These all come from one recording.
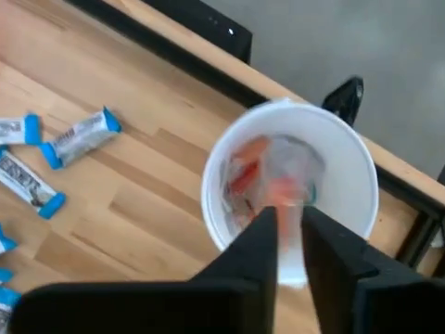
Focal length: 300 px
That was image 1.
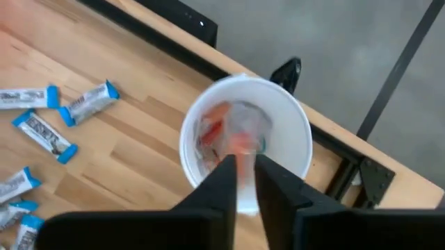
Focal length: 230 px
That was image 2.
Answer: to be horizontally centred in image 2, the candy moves right.
